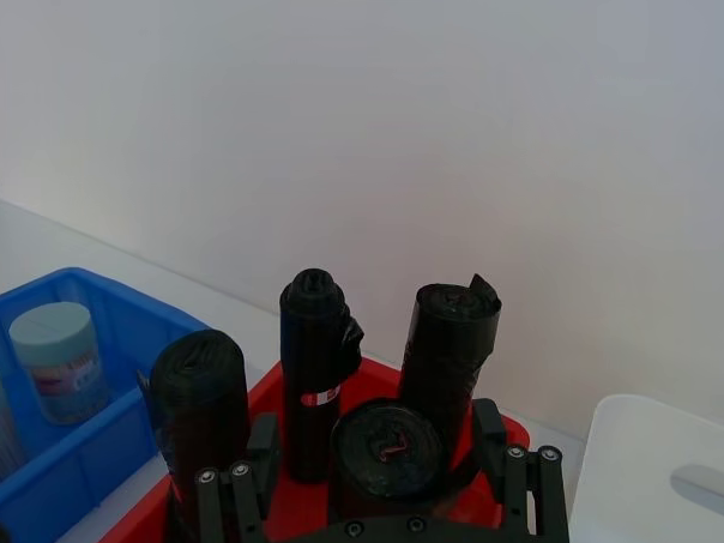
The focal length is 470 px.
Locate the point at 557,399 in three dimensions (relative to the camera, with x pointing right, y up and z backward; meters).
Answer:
(0.163, -0.107, -0.391)

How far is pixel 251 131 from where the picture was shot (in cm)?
41.9

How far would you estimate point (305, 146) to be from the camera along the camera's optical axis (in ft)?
1.312

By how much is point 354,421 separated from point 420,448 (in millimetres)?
28

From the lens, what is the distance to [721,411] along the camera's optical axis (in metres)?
0.328

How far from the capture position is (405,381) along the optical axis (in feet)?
0.931

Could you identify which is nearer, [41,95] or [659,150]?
[659,150]

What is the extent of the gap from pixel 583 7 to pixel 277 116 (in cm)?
23.9

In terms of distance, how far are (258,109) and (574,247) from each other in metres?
0.279

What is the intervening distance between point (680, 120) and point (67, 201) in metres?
0.647

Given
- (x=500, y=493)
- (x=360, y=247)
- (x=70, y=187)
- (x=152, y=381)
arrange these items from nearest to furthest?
(x=500, y=493) → (x=152, y=381) → (x=360, y=247) → (x=70, y=187)

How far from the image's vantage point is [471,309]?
0.257 metres

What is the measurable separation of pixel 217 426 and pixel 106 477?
0.533 feet

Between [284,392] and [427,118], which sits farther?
[427,118]

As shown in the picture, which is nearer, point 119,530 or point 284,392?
point 119,530

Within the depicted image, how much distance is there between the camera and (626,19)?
0.263m

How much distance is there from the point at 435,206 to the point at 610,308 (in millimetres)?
147

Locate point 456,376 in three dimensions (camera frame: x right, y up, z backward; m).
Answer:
(0.052, -0.059, -0.262)

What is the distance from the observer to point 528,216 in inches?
13.24

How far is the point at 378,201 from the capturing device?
39.0 centimetres

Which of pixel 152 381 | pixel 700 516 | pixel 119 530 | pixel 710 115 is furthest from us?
pixel 700 516

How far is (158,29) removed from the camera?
0.417m

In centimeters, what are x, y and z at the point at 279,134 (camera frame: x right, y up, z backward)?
(-7.1, 11.7, -40.6)
